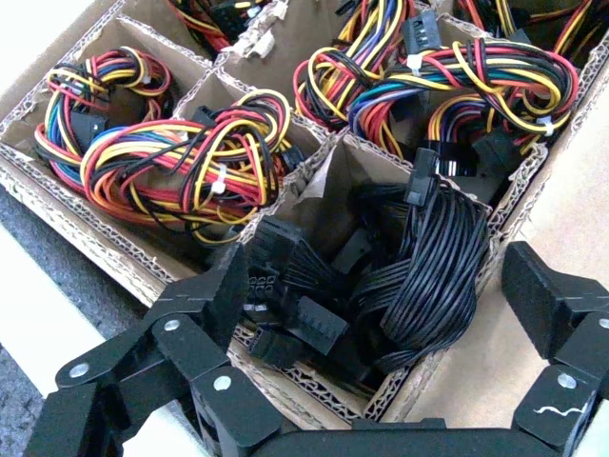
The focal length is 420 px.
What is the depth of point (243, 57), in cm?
22.4
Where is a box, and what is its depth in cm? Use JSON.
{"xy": [317, 405], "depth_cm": 15.8}
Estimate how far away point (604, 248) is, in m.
0.17
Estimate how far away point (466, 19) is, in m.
0.22
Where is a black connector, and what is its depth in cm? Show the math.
Position in the image: (420, 28)
Edge pixels: (403, 36), (438, 27)
Apparent size = √((438 - 403)² + (36 - 27)²) = 36 px
Physical size ≈ 1.6 cm
Distance = focal length × physical size / apparent size = 420 × 1.6 / 36 = 18.7 cm
